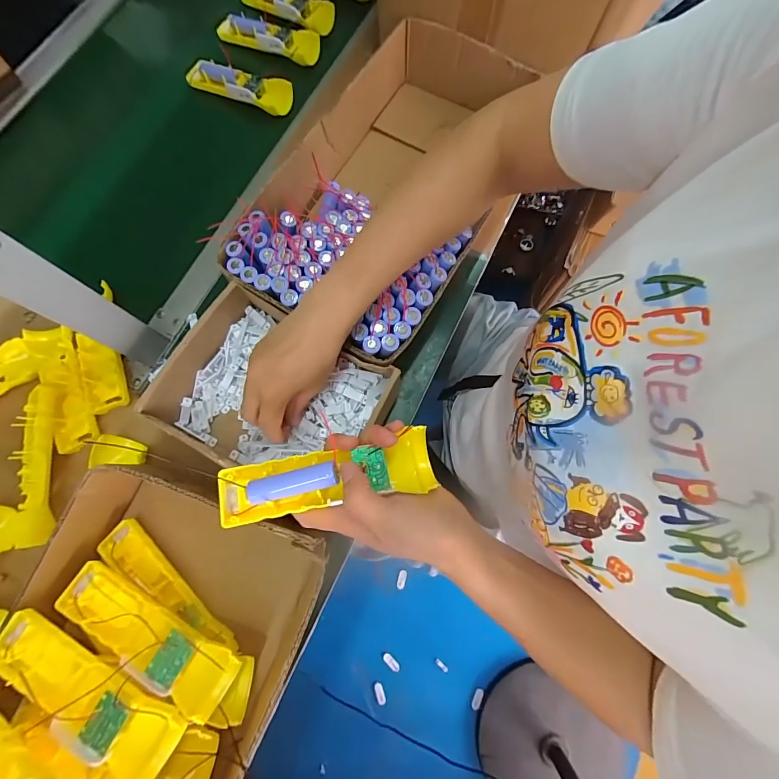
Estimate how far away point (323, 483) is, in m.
0.260
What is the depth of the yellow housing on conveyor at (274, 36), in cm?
53.2
